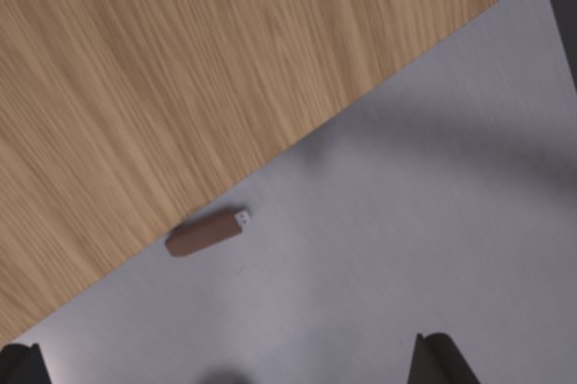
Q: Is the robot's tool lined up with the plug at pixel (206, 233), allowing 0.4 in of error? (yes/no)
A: No.
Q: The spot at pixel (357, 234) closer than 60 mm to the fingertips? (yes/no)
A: No.
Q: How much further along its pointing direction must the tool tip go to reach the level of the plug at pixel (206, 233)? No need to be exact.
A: About 10 cm.
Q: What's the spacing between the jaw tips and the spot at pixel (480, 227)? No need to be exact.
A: About 17 cm.
